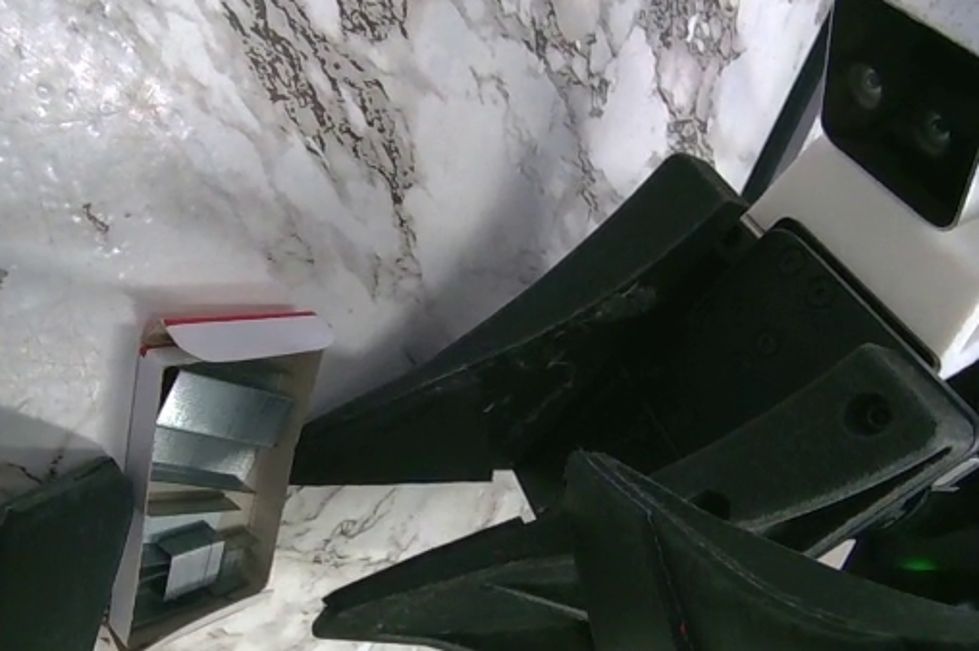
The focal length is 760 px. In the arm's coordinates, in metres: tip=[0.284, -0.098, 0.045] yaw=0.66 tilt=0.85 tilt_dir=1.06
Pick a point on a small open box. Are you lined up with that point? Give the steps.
Small open box: pixel (239, 336)
Going straight down, the gripper lands at: (237, 401)
Offset right in the picture ~ -0.004 m
Offset up in the picture ~ 0.022 m
Picture right, in the arm's axes = (cos(yaw), sin(yaw)) = (cos(0.66), sin(0.66)) = (0.790, 0.613)
Picture up, in the arm's axes = (-sin(yaw), cos(yaw)) = (-0.613, 0.790)
Move = offset right * picture right + offset up * picture up = -0.004 * (0.790, 0.613) + 0.022 * (-0.613, 0.790) = (-0.017, 0.015) m
Goal = tip + move = (0.284, -0.098) + (-0.017, 0.015) = (0.267, -0.083) m
Distance to move = sqrt((-0.017)**2 + 0.015**2) = 0.023 m
Lined up (within 0.02 m)? 0.023 >= 0.02, so no
